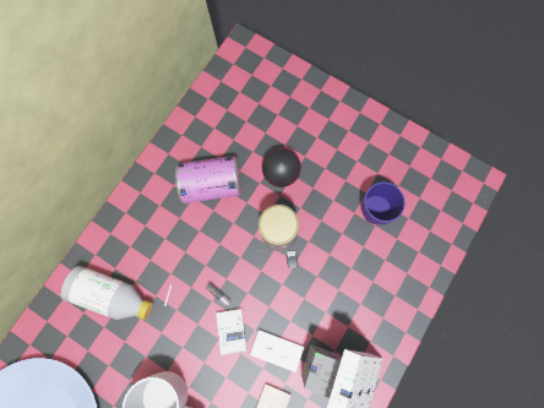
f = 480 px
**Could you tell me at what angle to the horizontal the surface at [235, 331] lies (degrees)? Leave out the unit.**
0

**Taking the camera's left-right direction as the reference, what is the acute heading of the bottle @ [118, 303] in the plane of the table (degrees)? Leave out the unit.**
20

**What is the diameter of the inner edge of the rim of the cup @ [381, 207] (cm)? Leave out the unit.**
6.6

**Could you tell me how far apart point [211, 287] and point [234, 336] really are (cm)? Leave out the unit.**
9.4

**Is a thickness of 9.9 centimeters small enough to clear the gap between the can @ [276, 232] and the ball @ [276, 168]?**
Nope

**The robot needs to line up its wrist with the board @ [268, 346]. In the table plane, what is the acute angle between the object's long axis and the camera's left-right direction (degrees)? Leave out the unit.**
20

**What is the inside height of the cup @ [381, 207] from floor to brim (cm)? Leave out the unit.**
7.6

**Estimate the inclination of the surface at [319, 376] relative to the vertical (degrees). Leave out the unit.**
90

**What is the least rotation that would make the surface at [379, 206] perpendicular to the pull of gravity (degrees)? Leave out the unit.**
1

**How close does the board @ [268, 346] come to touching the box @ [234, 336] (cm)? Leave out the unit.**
0.8

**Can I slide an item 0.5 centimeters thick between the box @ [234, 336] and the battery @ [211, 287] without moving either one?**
Yep

